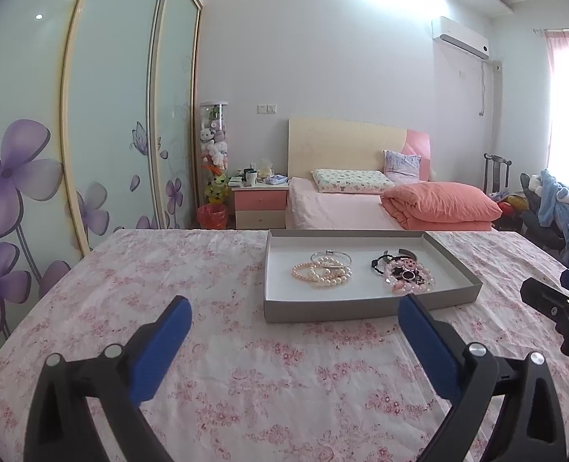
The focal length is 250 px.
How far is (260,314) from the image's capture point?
304 millimetres

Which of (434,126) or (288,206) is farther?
(434,126)

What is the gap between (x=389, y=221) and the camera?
1.420 m

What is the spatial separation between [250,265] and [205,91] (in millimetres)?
2167

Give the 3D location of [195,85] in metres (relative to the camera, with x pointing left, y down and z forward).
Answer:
(0.832, -1.327, 1.924)

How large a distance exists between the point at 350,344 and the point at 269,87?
2.271 m

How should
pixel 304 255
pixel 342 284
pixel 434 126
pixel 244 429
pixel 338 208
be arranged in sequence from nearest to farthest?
1. pixel 244 429
2. pixel 342 284
3. pixel 304 255
4. pixel 338 208
5. pixel 434 126

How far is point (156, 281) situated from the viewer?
353 mm

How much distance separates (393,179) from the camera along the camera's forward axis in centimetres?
207.7

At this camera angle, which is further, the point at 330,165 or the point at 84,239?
the point at 330,165

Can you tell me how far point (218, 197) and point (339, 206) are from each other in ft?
3.586

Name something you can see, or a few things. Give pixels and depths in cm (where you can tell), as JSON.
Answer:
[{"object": "pink nightstand", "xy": [261, 206], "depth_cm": 207.6}, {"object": "thin silver bangle", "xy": [331, 259]}, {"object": "folded salmon quilt", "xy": [439, 206], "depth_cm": 117.8}, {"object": "pink floral cloth", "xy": [255, 370], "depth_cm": 22.3}, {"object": "shallow grey tray", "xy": [370, 309], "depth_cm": 28.3}]

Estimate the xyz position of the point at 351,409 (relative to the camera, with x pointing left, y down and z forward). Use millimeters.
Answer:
(-59, 161, 179)

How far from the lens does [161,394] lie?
0.182 m

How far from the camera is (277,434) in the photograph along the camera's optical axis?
0.521 ft

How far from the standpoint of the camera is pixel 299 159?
2.210 m

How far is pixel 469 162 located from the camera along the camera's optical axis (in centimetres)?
235.1

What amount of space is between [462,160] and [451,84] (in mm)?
921
